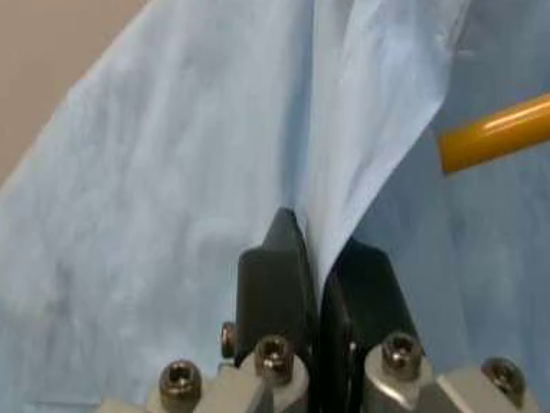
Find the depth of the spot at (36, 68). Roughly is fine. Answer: 529mm
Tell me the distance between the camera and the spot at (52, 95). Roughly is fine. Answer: 534mm
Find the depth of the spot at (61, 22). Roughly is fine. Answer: 549mm
